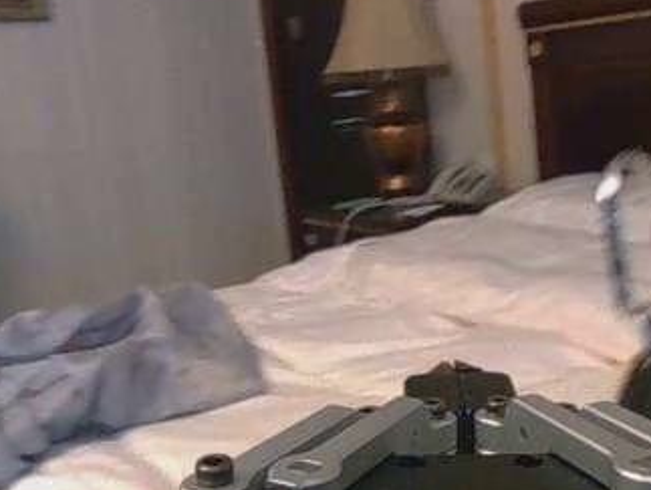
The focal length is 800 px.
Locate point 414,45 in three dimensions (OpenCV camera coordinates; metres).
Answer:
(0.292, -0.656, 2.565)

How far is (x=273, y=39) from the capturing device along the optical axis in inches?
149.14

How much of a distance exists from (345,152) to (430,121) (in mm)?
934

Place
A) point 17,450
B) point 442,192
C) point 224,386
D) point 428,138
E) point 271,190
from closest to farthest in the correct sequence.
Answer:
point 17,450, point 224,386, point 442,192, point 428,138, point 271,190

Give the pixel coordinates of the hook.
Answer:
(617,251)

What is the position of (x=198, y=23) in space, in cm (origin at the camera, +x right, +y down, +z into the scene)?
(-58.0, -102.8, 370.3)

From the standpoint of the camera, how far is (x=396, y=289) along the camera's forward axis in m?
1.47

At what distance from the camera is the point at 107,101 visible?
11.588ft

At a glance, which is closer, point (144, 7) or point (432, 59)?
point (432, 59)

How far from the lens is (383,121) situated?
2.72 m

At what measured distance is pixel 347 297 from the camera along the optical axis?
156.0cm

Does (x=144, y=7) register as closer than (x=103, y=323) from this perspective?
No

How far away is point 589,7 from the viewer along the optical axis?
7.037 feet

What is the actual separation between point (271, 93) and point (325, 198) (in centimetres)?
57.3

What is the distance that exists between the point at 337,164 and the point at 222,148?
55.1 centimetres

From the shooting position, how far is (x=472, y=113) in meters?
2.73

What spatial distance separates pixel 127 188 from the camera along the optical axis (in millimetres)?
3627

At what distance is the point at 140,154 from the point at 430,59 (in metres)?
1.58
